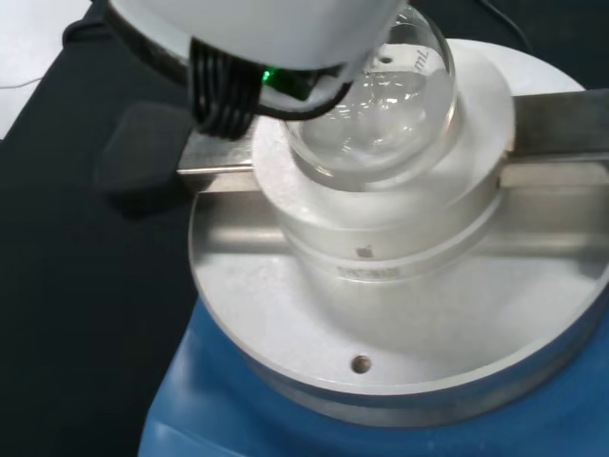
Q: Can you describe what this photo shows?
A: A clear round flask sits in a silvery round holder on a blue base over a black surface, with a white device with dark cables and a green light in front of it.
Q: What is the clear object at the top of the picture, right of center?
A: A round glass flask
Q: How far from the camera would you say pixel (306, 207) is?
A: Estimated at 163 millimeters.
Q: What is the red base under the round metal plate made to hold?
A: The base is blue, not red.
